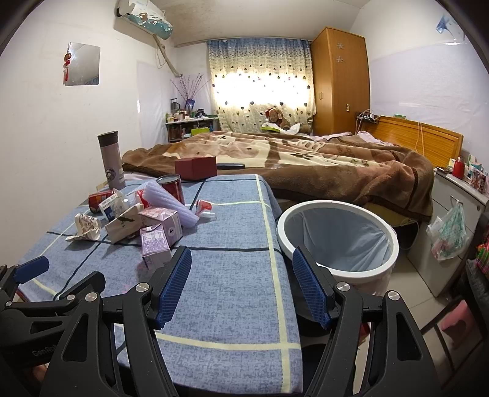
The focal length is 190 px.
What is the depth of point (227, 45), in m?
2.11
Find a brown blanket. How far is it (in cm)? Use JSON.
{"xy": [350, 170], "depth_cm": 74.3}
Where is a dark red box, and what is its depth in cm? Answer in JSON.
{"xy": [194, 168], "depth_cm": 53.5}
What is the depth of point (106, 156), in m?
0.48
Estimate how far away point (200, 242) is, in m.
0.30
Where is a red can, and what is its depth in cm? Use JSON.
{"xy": [170, 182], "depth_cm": 33.3}
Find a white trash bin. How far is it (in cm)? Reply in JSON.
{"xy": [347, 239], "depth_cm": 38.1}
